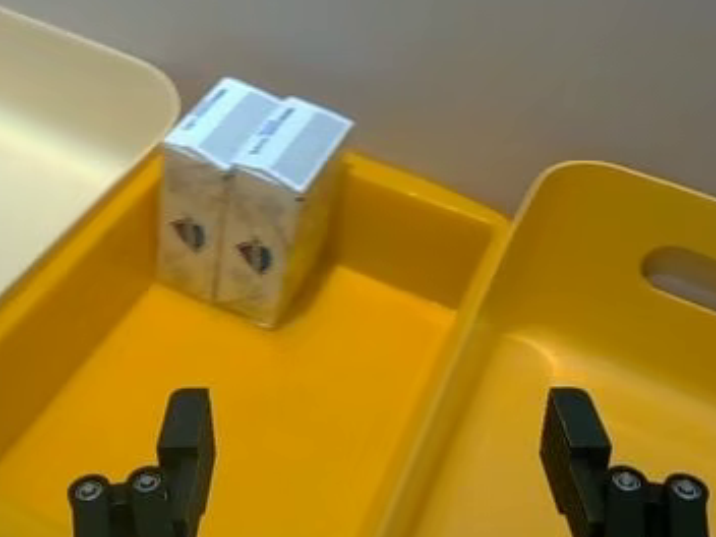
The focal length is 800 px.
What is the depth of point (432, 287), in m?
0.436
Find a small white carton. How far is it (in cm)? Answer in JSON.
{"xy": [283, 186], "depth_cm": 34.8}
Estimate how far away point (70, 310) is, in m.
0.360
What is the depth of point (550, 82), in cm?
35.4
